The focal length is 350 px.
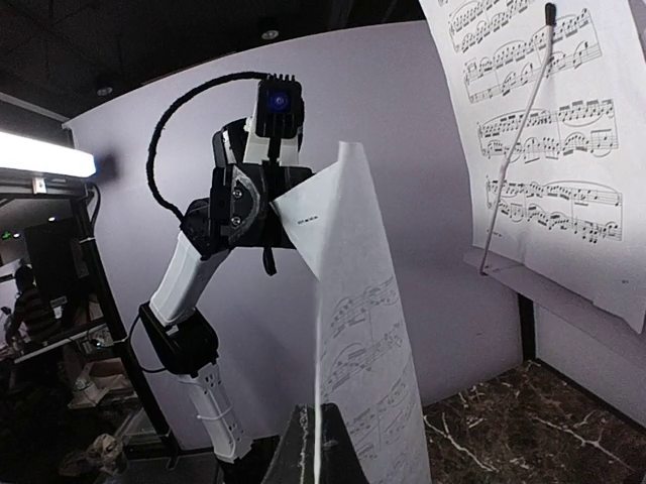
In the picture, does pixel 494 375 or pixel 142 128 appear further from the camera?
pixel 494 375

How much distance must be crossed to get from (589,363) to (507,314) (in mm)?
276

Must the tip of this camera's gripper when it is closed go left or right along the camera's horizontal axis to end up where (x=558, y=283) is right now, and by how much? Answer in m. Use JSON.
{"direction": "right", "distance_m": 0.159}

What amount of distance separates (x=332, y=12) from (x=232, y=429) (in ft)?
10.569

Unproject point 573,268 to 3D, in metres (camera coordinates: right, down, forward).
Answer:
(0.157, 0.016, 0.168)

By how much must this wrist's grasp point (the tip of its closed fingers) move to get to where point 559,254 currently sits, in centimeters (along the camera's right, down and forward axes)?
(15.6, -4.4, 8.9)

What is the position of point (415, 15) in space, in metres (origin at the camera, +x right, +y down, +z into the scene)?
(0.908, -2.034, 2.545)

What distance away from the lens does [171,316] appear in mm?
489

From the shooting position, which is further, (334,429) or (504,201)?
(504,201)

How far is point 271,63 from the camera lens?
2.281 feet

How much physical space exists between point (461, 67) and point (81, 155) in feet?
2.312

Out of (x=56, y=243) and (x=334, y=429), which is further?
(x=56, y=243)

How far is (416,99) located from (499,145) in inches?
22.16

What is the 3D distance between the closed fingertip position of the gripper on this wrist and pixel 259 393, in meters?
0.780

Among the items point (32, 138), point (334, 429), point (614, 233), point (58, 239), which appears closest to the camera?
point (334, 429)

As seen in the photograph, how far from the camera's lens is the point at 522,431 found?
1.797ft

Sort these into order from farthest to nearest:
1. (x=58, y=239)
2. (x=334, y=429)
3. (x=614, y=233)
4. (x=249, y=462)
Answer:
(x=58, y=239), (x=249, y=462), (x=614, y=233), (x=334, y=429)

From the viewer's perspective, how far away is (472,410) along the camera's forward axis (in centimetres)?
67.6

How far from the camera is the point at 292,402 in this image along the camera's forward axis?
2.611ft

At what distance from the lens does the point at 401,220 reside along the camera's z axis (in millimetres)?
763

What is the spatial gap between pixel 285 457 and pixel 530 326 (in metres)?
0.958

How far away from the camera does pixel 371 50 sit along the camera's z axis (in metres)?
0.704

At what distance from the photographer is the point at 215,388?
0.545 meters

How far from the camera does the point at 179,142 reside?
27.56 inches

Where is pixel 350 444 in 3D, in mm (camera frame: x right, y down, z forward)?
(8, 46, 70)

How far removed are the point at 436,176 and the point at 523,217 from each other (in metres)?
0.567

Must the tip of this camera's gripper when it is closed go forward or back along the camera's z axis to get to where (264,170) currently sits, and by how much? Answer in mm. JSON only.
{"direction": "forward", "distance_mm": 159}
